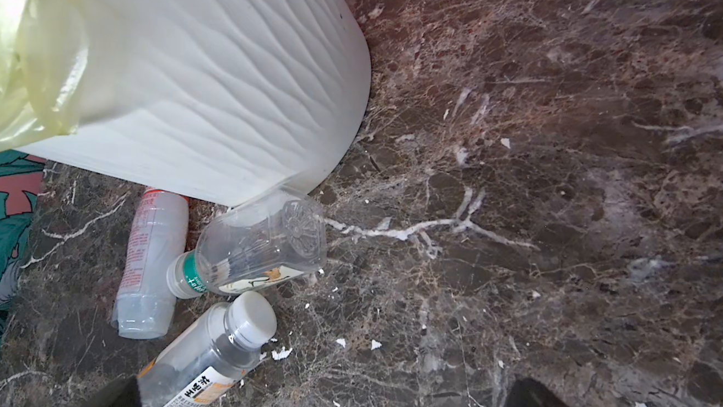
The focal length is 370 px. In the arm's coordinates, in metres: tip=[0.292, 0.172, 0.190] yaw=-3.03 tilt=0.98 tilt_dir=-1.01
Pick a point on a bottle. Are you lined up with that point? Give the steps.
Bottle: pixel (212, 355)
Going straight down, the gripper lands at: (475, 369)
Error right in the image ≈ -0.176 m
Error up in the image ≈ 0.005 m
Image right, in the arm's axes = (cos(yaw), sin(yaw)) = (cos(-3.03), sin(-3.03)) = (-0.994, -0.111)
Image up, in the arm's axes = (-sin(yaw), cos(yaw)) = (0.111, -0.994)
Move = error right × image right + error up × image up = -0.176 × (-0.994, -0.111) + 0.005 × (0.111, -0.994) = (0.175, 0.015) m
Goal = tip + move = (0.292, 0.172) + (0.175, 0.015) = (0.467, 0.187) m
Length of the move = √(0.175² + 0.015²) = 0.176 m
Lined up (within 0.02 m)? 0.176 ≥ 0.02, so no
